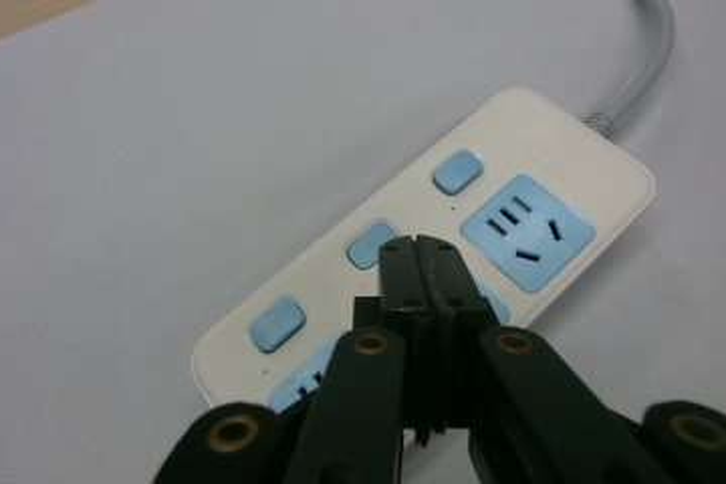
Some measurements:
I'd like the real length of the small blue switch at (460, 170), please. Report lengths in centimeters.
Estimated 1.9 cm.
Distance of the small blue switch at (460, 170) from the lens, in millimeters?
Estimated at 161 mm.
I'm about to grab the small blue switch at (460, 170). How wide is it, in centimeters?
I'd put it at 1.2 cm.
